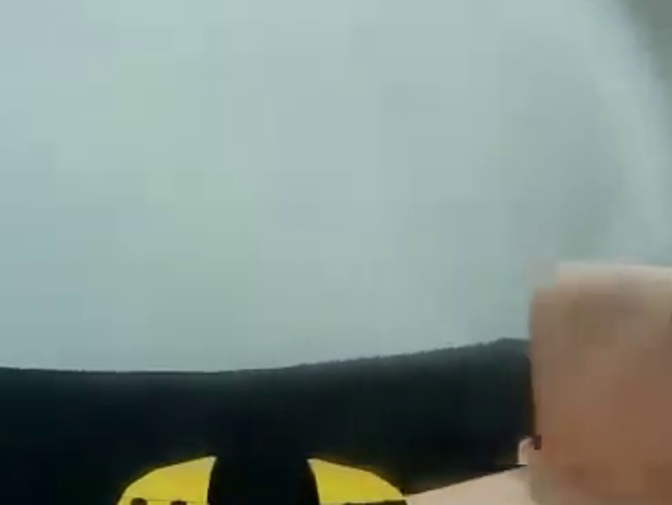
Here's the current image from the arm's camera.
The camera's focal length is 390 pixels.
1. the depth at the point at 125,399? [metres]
Maybe 0.305 m.
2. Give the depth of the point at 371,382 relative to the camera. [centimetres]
42.8 cm, roughly.
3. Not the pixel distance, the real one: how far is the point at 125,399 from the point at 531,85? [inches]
It's about 35.6 in.
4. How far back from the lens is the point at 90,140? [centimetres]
It's about 35.1 cm away.
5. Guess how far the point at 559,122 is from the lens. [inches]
Roughly 30.5 in.
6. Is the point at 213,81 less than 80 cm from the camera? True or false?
true
